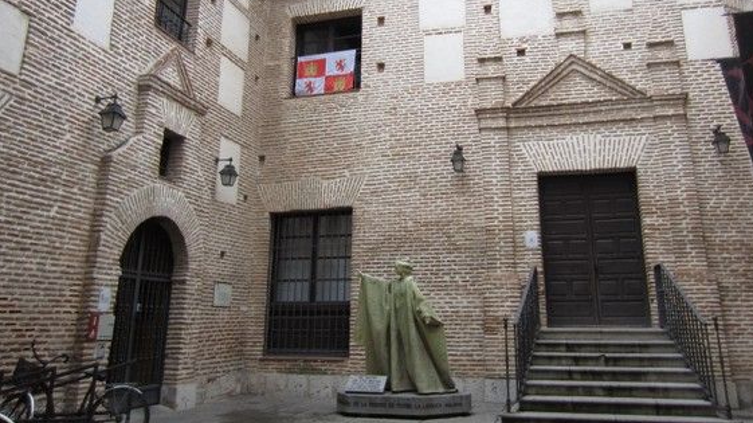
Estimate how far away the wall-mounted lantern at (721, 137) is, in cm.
903.1
